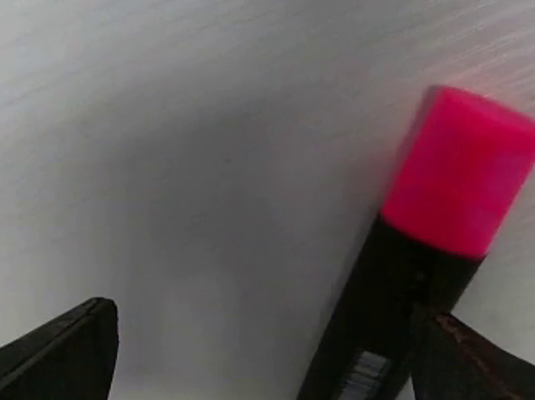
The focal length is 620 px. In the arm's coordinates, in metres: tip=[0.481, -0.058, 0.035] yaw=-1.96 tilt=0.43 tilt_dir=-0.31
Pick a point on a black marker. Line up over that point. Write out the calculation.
Black marker: pixel (421, 263)
Going straight down, the gripper lands at: (266, 275)
Offset right in the picture ≈ 0.039 m
Offset up in the picture ≈ 0.011 m
Picture right, in the arm's axes = (cos(yaw), sin(yaw)) = (cos(-1.96), sin(-1.96)) = (-0.379, -0.925)
Picture up, in the arm's axes = (-sin(yaw), cos(yaw)) = (0.925, -0.379)
Move = offset right × picture right + offset up × picture up = 0.039 × (-0.379, -0.925) + 0.011 × (0.925, -0.379) = (-0.005, -0.040) m
Goal = tip + move = (0.481, -0.058) + (-0.005, -0.040) = (0.476, -0.098) m
Length of the move = √((-0.005)² + (-0.040)²) = 0.040 m
Lined up already (within 0.02 m)? 0.040 ≥ 0.02, so no
